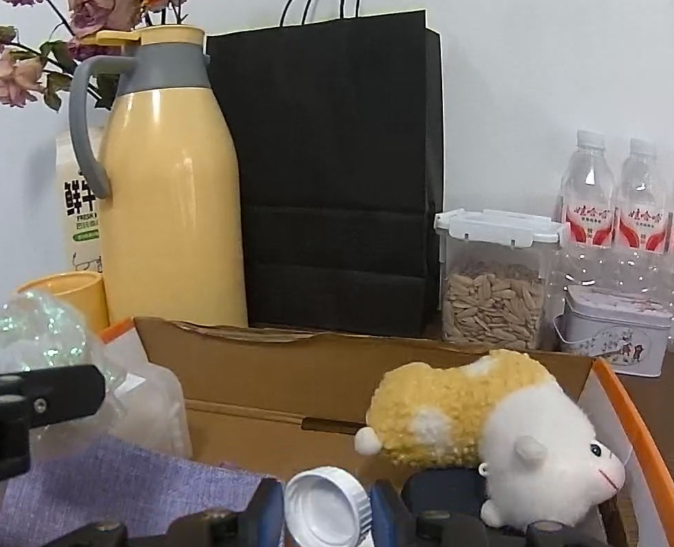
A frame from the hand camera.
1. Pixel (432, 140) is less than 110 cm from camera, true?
Yep
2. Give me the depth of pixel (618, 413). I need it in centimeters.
Estimated at 23.1 cm.
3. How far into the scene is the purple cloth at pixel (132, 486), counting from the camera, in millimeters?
The purple cloth at pixel (132, 486) sits about 211 mm away.
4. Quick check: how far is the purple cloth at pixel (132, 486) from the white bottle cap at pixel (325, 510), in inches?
~4.9 in
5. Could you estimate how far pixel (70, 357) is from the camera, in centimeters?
Estimated at 15.8 cm.
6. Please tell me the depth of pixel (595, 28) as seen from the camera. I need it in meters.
It's roughly 0.482 m from the lens.
